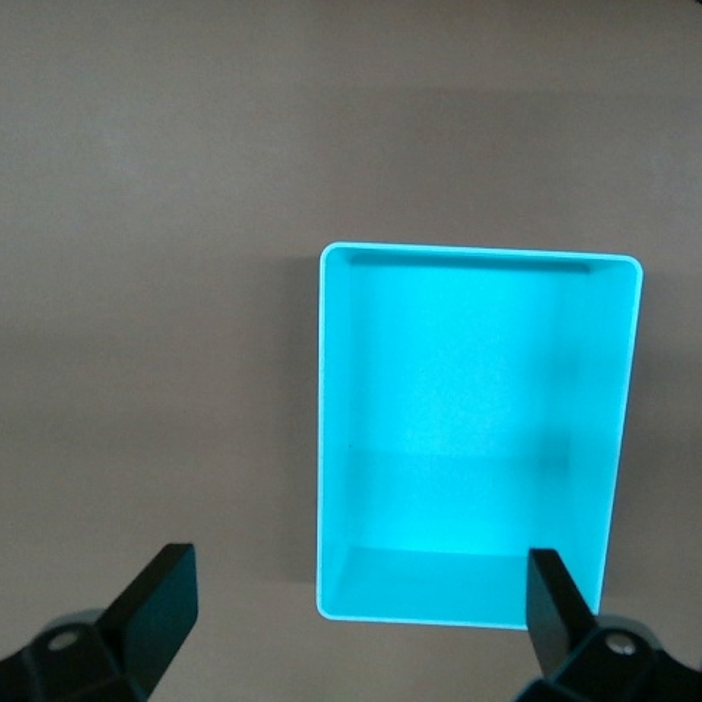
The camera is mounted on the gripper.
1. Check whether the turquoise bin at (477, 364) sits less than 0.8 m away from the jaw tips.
Yes.
